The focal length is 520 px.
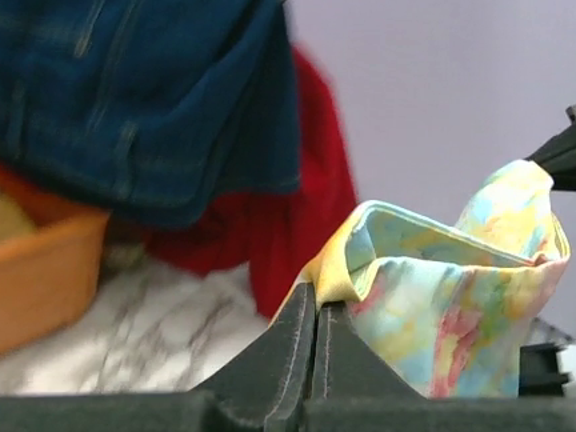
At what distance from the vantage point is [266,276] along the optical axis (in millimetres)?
600

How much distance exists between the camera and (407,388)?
0.249ft

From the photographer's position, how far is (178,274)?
0.748m

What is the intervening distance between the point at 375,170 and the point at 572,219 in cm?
34.6

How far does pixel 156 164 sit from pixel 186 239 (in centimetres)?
25.7

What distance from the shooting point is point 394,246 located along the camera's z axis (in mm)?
173

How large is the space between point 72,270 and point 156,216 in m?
0.121

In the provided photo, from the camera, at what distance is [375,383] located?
0.080 m

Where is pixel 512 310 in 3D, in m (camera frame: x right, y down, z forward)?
(0.096, 0.040, 0.213)

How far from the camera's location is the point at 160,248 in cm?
67.5

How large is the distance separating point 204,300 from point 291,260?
193 mm

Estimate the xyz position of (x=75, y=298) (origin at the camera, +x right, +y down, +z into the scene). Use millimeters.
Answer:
(-231, 90, 593)

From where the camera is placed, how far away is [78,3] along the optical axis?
439mm

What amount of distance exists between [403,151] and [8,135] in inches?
24.10

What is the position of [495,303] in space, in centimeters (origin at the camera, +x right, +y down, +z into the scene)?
(8.4, 3.5, 20.3)

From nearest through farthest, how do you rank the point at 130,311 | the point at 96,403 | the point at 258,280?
the point at 96,403 < the point at 258,280 < the point at 130,311

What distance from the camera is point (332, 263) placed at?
0.442ft

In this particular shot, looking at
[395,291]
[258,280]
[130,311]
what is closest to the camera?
[395,291]

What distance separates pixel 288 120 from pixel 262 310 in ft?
0.817

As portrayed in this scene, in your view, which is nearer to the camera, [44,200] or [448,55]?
[44,200]

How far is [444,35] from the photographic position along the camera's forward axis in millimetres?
796

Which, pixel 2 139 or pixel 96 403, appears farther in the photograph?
pixel 2 139
